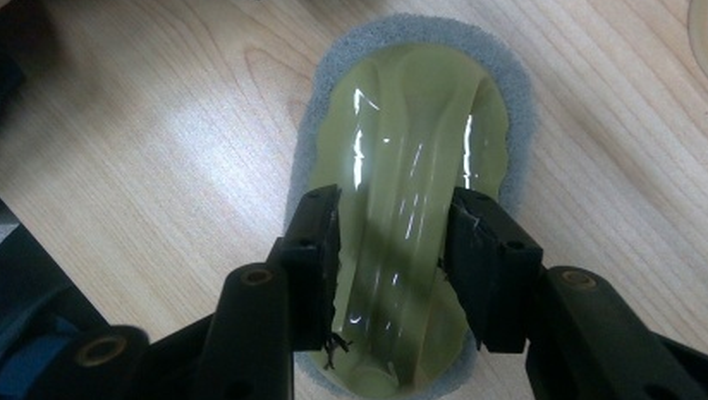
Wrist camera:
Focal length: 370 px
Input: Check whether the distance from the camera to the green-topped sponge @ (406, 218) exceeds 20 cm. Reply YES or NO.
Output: NO
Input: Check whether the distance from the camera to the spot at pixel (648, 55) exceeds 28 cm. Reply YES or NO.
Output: NO
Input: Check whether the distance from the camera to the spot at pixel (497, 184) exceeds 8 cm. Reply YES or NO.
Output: YES
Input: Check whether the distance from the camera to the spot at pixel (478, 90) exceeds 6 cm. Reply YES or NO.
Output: YES
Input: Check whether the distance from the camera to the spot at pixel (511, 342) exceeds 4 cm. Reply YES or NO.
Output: YES
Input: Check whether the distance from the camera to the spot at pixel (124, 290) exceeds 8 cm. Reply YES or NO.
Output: YES
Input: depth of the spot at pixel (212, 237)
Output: Looks like 15.8 cm.
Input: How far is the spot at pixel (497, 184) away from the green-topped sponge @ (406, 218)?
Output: approx 3.0 cm
